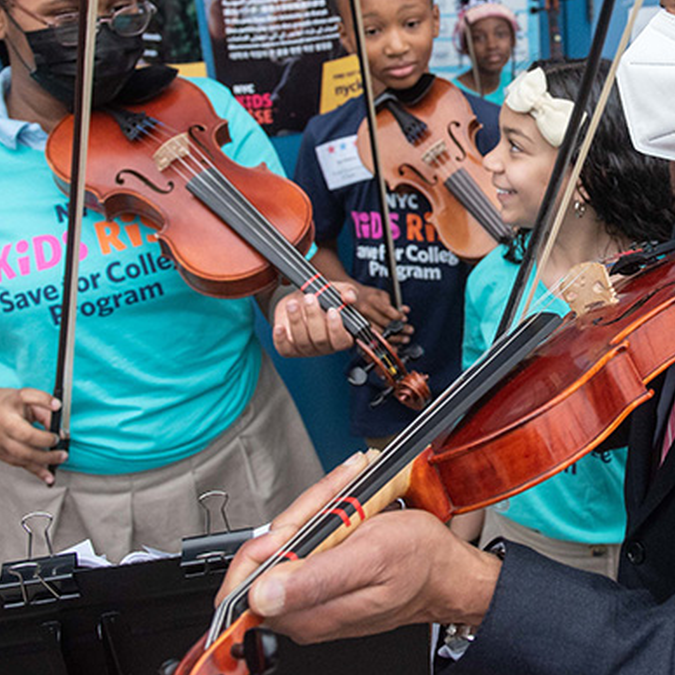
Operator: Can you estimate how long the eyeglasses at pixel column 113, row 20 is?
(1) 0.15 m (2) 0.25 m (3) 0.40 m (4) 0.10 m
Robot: 1
